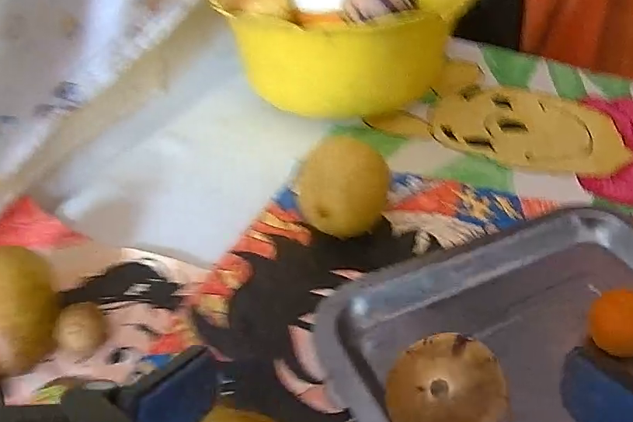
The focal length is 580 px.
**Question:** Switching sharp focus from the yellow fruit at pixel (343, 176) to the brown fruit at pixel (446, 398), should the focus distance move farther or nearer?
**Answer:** Nearer

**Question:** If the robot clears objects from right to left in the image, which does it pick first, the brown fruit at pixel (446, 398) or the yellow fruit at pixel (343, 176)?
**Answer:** The brown fruit

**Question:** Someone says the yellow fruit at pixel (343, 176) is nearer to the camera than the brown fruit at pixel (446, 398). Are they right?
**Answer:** No

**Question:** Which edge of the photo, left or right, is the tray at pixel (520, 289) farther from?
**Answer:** Left

